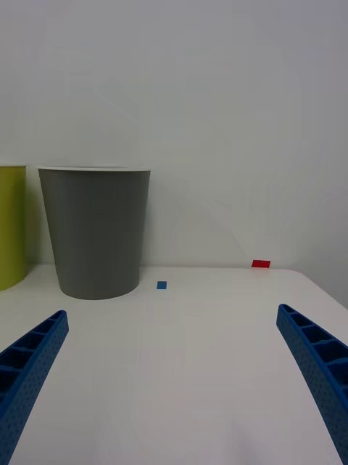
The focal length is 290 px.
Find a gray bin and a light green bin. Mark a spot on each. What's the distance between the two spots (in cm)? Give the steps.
Gray bin: pixel (96, 232), depth ≈ 47.1 cm
Light green bin: pixel (11, 225), depth ≈ 51.6 cm
Gap in the image plane ≈ 16.9 cm
Depth gap = 51.6 − 47.1 = 4.5 cm
Straight-line distance = √(gap in the image plane² + depth gap²) = √(16.9² + 4.5²) = 17.5 cm
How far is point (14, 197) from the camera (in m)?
0.512
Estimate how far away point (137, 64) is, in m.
0.562
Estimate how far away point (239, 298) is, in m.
0.537
